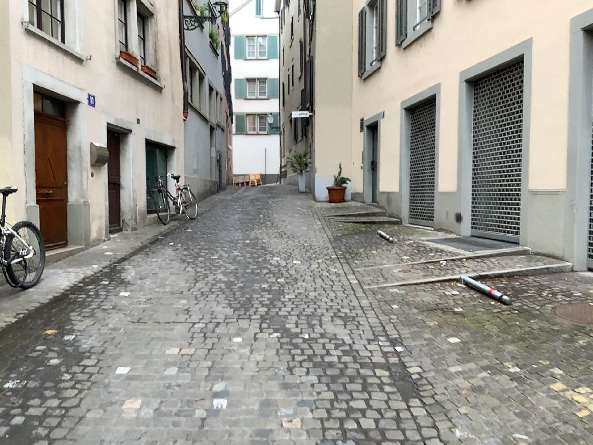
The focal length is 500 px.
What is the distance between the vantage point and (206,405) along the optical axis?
275cm

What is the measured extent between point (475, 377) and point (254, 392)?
1.34 m

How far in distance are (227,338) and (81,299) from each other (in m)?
1.80

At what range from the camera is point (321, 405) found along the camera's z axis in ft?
9.10

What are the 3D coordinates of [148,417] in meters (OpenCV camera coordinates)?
(-0.76, 1.02, 2.61)

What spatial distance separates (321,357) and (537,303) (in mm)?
2069

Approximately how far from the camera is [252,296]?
15.8ft

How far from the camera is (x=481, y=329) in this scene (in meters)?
3.79

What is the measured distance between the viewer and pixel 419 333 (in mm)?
3812

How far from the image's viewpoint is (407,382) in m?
3.04

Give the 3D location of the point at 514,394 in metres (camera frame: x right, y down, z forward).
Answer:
(1.26, 0.97, 2.81)

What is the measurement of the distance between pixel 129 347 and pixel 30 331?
2.94ft

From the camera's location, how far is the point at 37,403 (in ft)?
8.96

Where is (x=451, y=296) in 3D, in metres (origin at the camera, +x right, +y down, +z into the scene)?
(1.51, 0.70, 4.67)

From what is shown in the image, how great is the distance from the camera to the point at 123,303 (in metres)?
4.56

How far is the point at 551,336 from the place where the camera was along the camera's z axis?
11.6 feet
